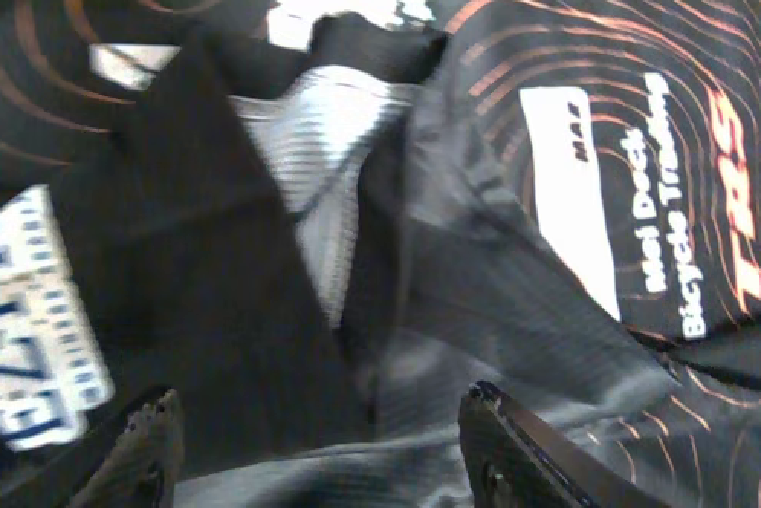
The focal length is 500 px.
<question>In this image, how far are the gripper's fingertips from the white label @ column 555, row 104? (Unit: mm)</question>
<answer>129 mm</answer>
